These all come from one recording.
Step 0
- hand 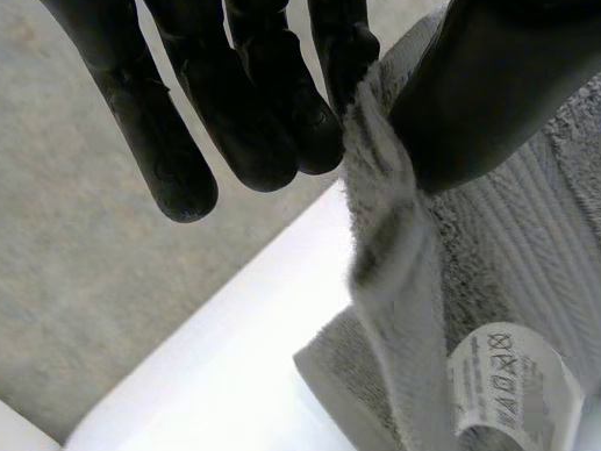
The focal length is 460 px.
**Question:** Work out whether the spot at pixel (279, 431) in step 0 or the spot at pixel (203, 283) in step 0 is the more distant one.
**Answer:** The spot at pixel (203, 283) in step 0 is the more distant one.

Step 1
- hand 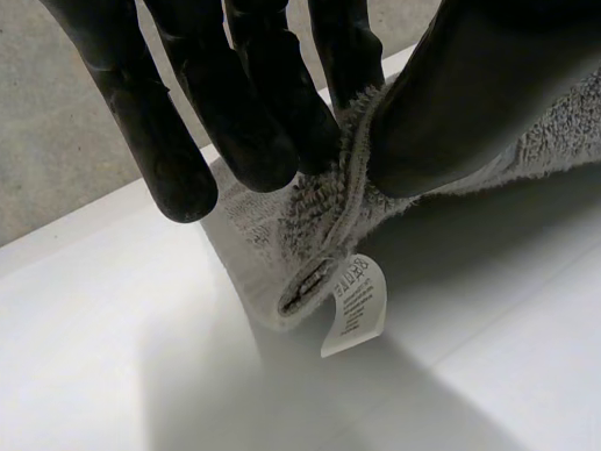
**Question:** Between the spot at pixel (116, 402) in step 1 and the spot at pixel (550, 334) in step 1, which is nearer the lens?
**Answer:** That would be the spot at pixel (550, 334) in step 1.

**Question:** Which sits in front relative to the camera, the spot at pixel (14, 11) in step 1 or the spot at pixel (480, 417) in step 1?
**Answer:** That would be the spot at pixel (480, 417) in step 1.

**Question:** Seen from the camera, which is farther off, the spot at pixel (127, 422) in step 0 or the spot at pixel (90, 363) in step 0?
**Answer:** It's the spot at pixel (90, 363) in step 0.

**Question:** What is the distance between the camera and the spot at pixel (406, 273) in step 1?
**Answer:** Estimated at 20.6 centimetres.

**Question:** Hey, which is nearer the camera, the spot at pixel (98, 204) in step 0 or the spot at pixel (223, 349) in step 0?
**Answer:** The spot at pixel (223, 349) in step 0 is closer.

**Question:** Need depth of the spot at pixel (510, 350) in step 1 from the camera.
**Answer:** The spot at pixel (510, 350) in step 1 sits about 15.0 centimetres away.

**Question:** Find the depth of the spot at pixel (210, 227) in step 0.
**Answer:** Approximately 66.6 centimetres.

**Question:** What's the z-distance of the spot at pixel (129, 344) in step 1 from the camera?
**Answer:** Somewhere near 25.4 centimetres.

